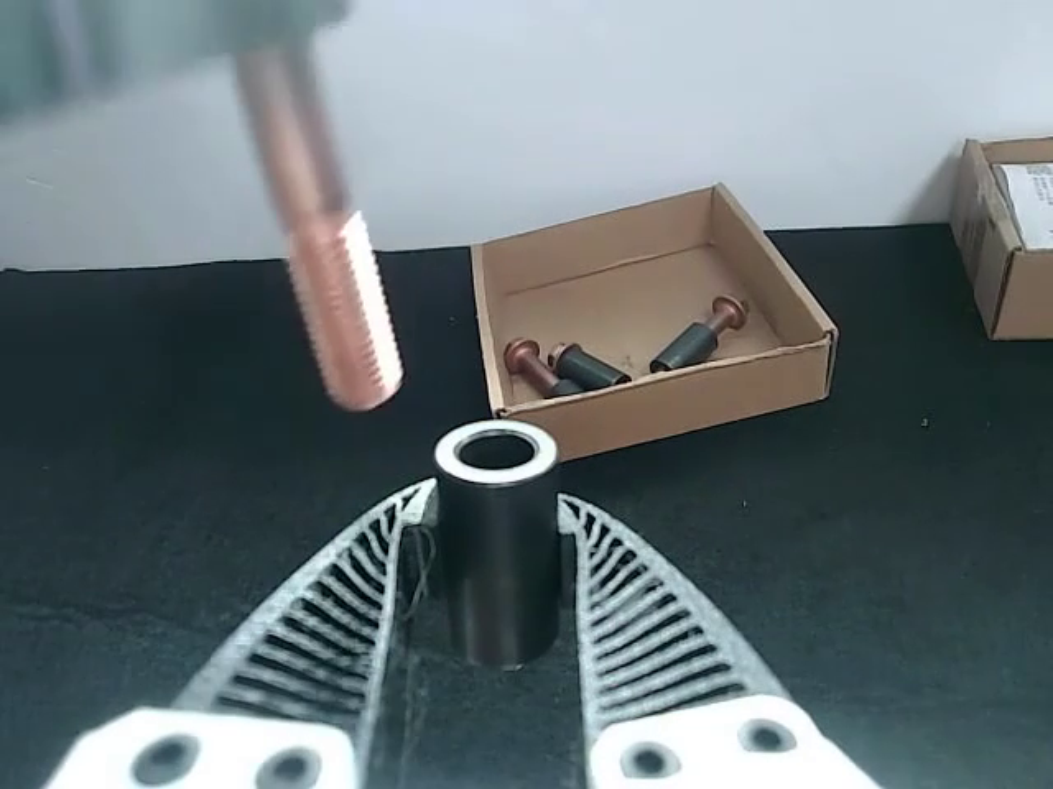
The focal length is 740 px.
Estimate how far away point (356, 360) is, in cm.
11.3
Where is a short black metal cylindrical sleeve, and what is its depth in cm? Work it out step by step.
Pixel: (500, 569)
Edge pixels: (496, 419), (501, 667)
Size in pixels = √((501 − 496)² + (667 − 419)²) = 248 px
Actual size ≈ 4.1 cm
Distance = focal length × actual size ÷ size in pixels = 740 × 4.1 ÷ 248 = 12.2 cm
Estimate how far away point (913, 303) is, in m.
0.390
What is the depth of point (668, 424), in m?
0.338
